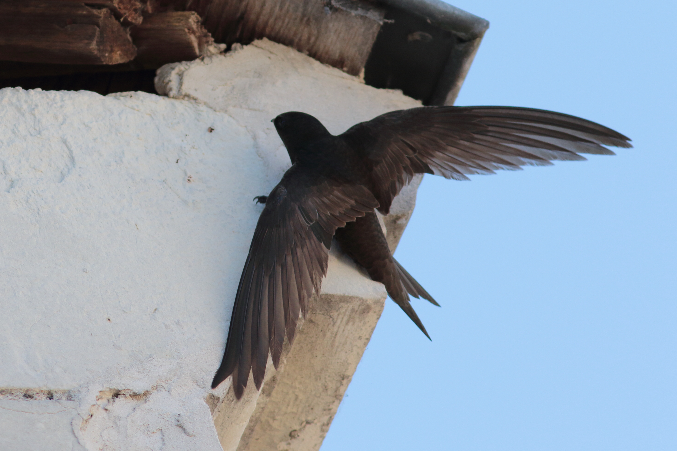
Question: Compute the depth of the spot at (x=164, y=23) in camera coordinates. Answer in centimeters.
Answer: 59.8 centimeters

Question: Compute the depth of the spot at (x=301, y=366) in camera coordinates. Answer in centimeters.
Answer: 55.4 centimeters

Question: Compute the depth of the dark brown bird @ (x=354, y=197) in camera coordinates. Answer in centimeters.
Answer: 53.8 centimeters

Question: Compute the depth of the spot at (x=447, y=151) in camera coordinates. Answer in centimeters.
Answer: 57.0 centimeters

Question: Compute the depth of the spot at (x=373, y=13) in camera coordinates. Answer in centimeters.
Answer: 62.8 centimeters

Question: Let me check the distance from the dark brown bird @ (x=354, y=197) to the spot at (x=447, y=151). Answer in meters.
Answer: 0.073 meters

